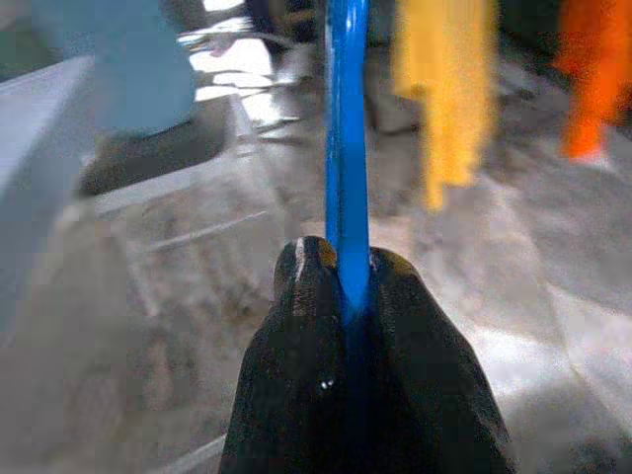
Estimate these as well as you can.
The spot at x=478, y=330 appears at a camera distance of 84.2 cm.
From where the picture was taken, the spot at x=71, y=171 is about 32.4 cm away.
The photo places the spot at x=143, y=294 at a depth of 100.3 cm.
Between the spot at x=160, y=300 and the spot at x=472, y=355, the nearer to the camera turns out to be the spot at x=472, y=355.
